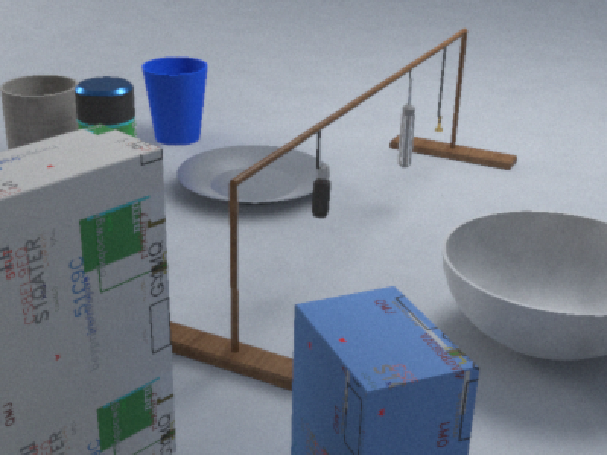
the box seen at column 32, row 327 observed depth: 539 millimetres
more remote of the point at column 163, row 44 and the plug seen at column 321, row 192: The point at column 163, row 44
the bowl seen at column 557, row 279 camera depth: 885 millimetres
the plug seen at column 321, row 192 / the box seen at column 32, row 327 distance: 368 millimetres
true distance the bowl seen at column 557, row 279 to the point at column 180, row 417: 386 millimetres
deeper object, the point at column 481, row 318 vs the point at column 349, row 200: The point at column 349, row 200
